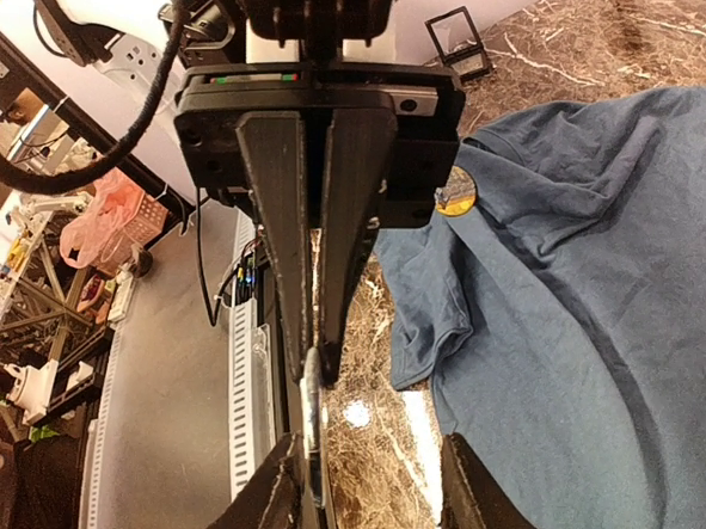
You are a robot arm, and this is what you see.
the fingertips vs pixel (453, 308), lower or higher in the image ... Lower.
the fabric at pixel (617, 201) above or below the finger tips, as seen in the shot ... Above.
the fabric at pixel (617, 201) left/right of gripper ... Right.
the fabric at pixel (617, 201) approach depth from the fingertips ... 237 mm.
